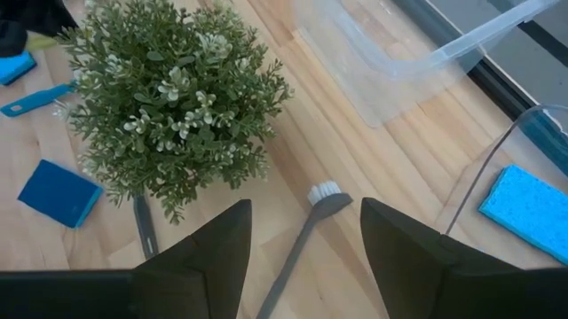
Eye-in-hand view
The lateral move that lines the hand up with the blue sponge located at x=525, y=204 is 24.7 cm right.
From where the picture was taken, the blue sponge located at x=525, y=204 is about 30.1 cm away.
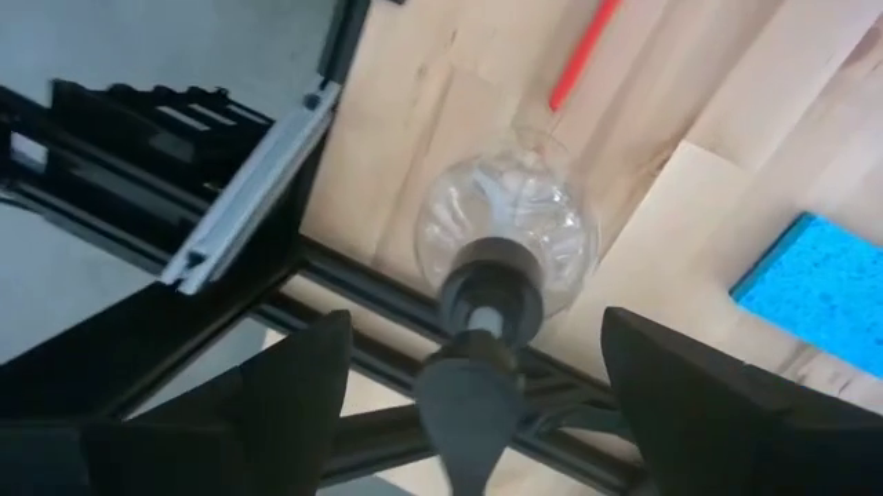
The lateral move that lines the hand up with the blue sponge is 20.0 cm right.
From where the picture was taken, the blue sponge is about 25.0 cm away.
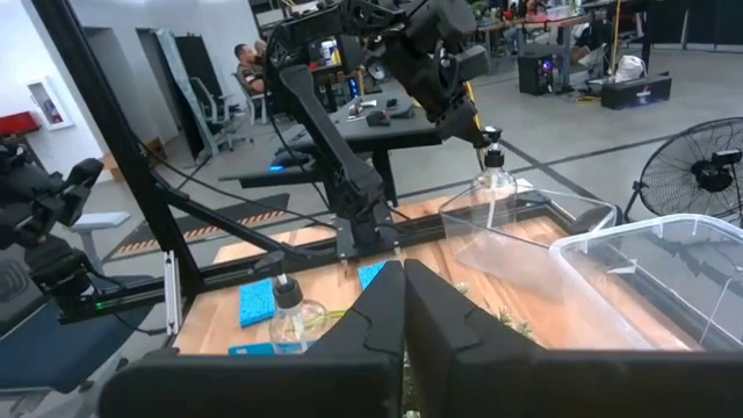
The lateral move that lines the hand up with the black pump cap located at x=287, y=292 is 10.0 cm left.
From where the picture was taken, the black pump cap located at x=287, y=292 is about 41.3 cm away.
